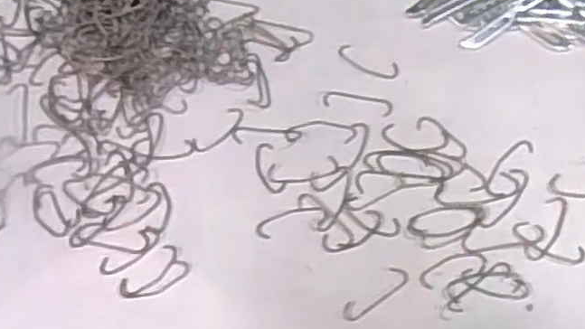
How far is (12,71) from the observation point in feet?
1.481

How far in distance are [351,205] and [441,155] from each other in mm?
61

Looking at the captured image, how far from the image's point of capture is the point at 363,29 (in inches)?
16.87

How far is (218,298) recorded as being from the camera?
37.1 cm

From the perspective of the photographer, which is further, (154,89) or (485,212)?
(154,89)

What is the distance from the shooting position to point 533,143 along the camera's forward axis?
1.247 ft

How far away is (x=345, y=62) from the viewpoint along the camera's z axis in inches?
16.57

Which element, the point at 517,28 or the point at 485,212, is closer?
the point at 485,212

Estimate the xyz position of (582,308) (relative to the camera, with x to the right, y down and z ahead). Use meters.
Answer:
(0.153, 0.076, 0.339)

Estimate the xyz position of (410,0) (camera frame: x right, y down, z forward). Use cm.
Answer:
(7.6, -10.4, 42.9)

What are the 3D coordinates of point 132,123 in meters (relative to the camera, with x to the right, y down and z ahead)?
(-0.095, -0.024, 0.425)

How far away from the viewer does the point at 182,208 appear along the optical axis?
0.397 meters

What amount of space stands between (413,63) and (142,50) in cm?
16.9

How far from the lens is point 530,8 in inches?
16.16

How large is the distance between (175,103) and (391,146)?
134mm

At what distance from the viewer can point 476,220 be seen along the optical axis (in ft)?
1.208

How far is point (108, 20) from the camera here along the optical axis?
442 millimetres

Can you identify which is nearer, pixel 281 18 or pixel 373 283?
pixel 373 283

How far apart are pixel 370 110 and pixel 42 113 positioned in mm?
200

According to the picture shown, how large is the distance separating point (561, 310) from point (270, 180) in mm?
177

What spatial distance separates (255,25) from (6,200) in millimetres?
181
